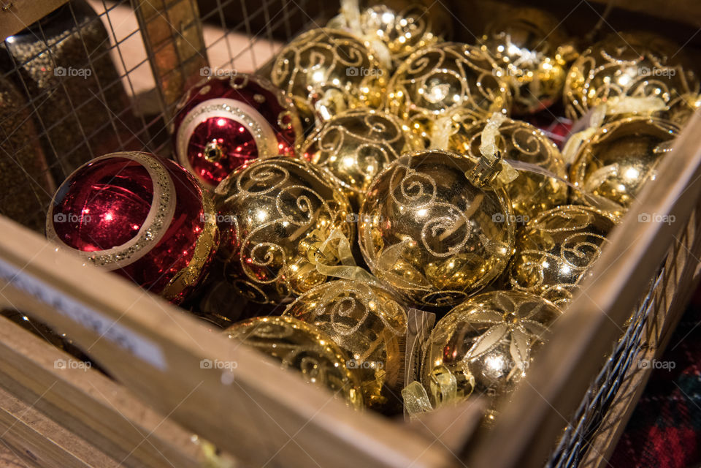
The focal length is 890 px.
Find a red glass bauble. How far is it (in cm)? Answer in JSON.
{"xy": [138, 221], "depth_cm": 43.0}
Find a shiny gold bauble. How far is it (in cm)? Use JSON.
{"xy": [435, 229], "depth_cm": 43.5}
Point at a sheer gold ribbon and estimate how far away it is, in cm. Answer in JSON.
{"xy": [610, 110], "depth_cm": 57.1}
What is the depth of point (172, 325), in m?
0.32
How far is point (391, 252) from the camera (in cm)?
44.7
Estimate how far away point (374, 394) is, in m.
0.44
